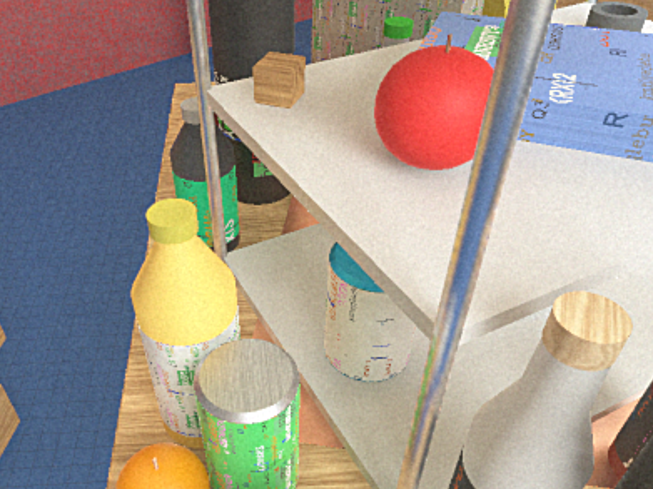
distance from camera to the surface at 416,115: 35.8 cm.
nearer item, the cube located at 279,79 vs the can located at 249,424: The can.
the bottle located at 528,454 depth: 28.2 cm.
